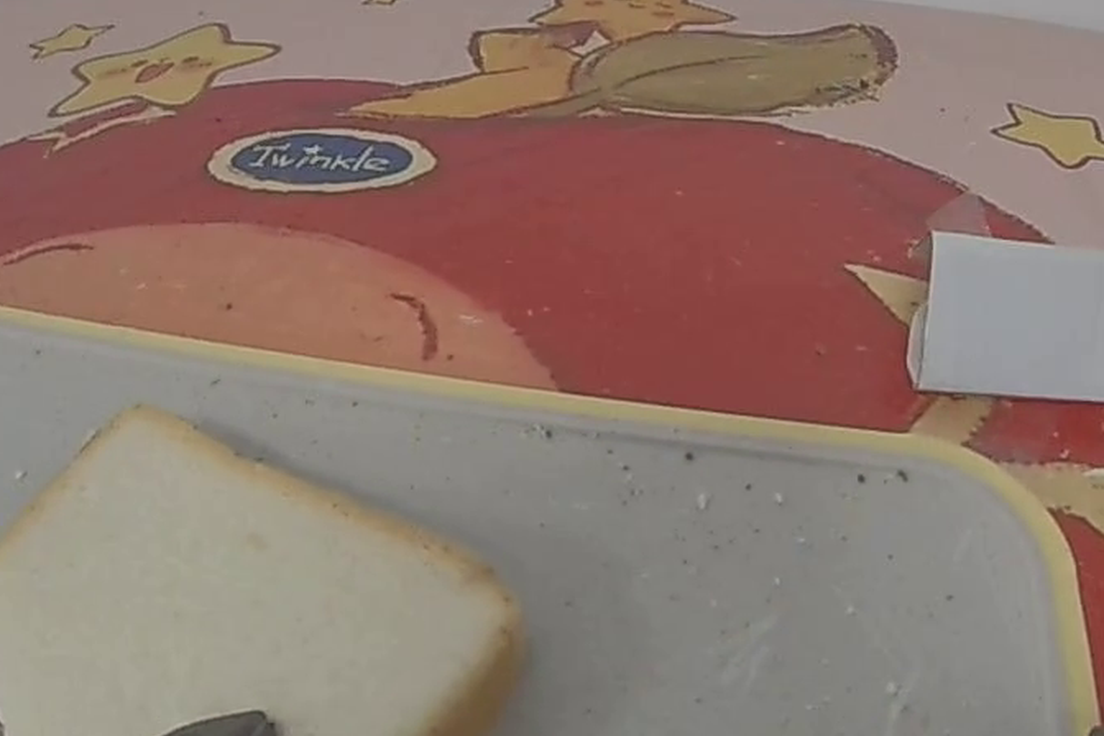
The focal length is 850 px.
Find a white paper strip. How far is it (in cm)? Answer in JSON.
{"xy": [1021, 316], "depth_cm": 14.7}
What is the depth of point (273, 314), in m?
0.168
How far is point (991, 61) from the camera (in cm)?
29.5
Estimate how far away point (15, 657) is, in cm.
9.4
